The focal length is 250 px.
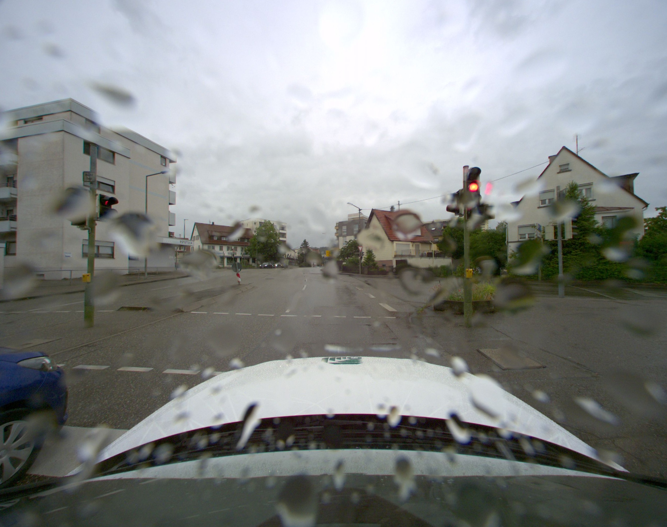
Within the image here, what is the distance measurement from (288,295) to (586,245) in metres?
21.3

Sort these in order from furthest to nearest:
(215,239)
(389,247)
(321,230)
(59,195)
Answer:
(215,239) → (321,230) → (389,247) → (59,195)

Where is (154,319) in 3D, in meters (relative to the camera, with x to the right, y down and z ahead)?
(-4.80, 1.48, 6.52)

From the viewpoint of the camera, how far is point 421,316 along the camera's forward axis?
662 cm

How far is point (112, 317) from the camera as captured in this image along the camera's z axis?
673cm

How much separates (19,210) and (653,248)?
47.6 metres

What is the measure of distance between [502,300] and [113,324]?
409 inches

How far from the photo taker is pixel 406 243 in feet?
110

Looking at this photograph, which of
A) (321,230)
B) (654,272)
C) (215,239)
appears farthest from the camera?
(215,239)

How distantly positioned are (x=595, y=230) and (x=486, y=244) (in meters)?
10.7

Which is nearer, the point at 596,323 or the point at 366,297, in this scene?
the point at 596,323

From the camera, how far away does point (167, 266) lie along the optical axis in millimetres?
31209

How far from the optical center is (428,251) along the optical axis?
35.7m

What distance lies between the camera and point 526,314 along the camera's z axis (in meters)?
6.37

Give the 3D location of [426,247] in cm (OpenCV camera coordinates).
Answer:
(1262, -201, 3559)

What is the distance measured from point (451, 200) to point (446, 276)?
2.86 m

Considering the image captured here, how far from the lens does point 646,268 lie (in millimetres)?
15991

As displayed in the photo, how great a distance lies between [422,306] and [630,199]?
22.3 m

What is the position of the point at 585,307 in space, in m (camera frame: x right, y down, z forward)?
(6.94, 1.27, 7.01)

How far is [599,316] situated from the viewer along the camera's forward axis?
590 centimetres

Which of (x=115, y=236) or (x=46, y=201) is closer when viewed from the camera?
(x=46, y=201)

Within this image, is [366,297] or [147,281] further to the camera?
[147,281]

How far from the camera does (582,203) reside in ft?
61.3
